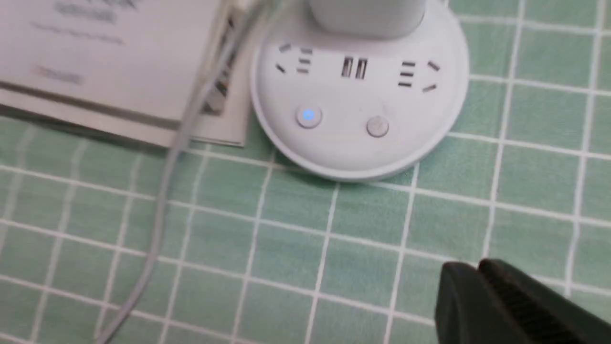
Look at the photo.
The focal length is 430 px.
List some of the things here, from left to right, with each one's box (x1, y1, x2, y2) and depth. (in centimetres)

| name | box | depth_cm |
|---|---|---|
| white cable | [96, 0, 274, 344] | 27.2 |
| white round power strip | [251, 0, 469, 182] | 26.1 |

